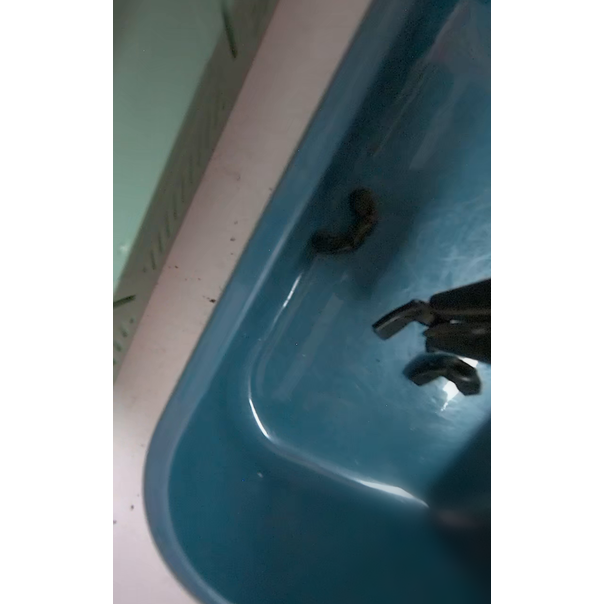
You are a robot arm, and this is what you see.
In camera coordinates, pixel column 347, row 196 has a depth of 120 mm.
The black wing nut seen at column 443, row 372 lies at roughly 135 mm from the camera.
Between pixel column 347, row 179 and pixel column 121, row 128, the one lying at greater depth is pixel column 347, row 179.
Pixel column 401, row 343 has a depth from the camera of 134 mm.
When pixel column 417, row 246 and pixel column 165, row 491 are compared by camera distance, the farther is pixel column 417, row 246.
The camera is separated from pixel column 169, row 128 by 78 mm.
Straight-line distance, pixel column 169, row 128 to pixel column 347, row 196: 63 mm.
